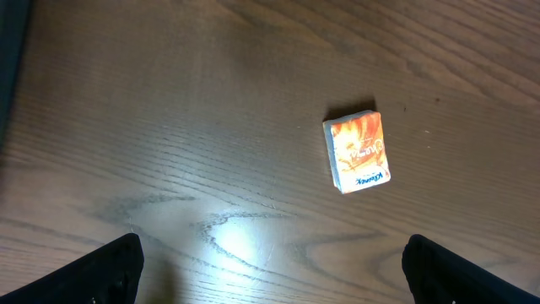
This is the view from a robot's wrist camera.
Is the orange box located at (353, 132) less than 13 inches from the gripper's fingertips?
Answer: Yep.
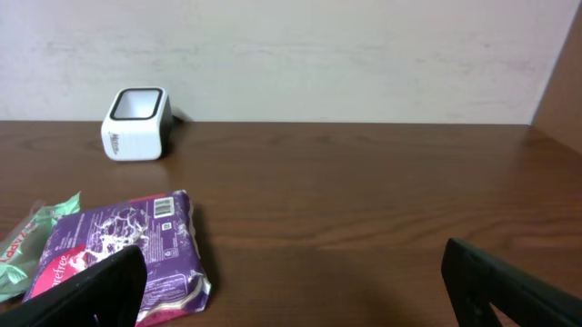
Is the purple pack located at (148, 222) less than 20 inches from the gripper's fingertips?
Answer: Yep.
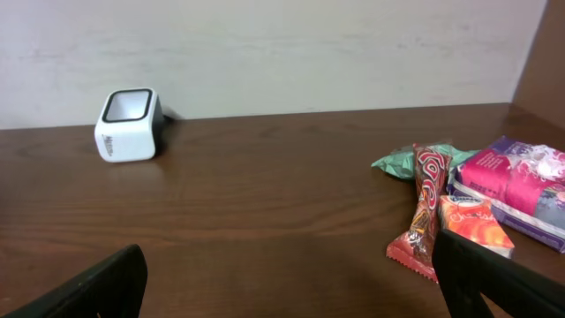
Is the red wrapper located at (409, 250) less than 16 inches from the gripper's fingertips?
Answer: Yep.
